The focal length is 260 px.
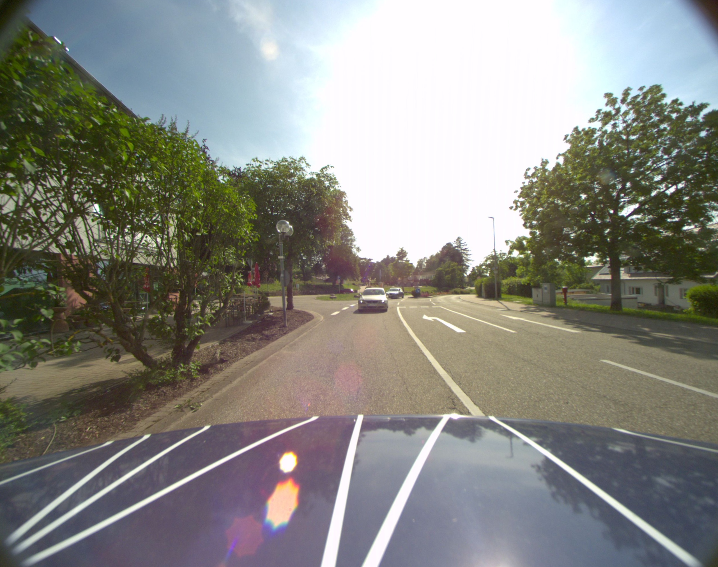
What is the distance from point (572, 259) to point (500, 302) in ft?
28.6

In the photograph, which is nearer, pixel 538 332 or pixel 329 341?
pixel 329 341

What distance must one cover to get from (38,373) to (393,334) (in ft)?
24.6

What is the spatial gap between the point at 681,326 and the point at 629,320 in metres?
1.56

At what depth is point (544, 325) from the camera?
9566 mm

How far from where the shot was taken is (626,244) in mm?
10778

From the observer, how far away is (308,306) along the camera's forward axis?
820 inches

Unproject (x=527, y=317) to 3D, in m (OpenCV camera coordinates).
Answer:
(7.88, 1.62, 11.90)

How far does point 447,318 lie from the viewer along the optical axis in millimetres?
11985

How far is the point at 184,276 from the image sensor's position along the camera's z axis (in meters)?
3.86

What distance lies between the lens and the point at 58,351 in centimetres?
250

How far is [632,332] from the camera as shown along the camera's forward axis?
786cm

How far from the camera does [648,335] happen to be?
7496 millimetres

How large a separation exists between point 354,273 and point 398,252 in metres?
15.8

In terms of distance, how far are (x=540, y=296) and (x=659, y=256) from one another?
594 cm

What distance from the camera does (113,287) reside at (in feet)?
10.00

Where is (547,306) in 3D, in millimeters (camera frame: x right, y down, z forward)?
(11485, 1426, 15441)

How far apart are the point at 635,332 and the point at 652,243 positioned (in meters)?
5.97

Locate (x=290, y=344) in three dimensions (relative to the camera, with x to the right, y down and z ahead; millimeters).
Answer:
(-1977, 1747, 7301)

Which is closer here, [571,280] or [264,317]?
[264,317]

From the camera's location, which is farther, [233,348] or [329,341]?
[329,341]

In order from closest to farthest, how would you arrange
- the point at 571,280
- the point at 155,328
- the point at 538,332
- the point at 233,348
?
the point at 155,328 → the point at 233,348 → the point at 538,332 → the point at 571,280

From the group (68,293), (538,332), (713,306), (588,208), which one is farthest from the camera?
(713,306)
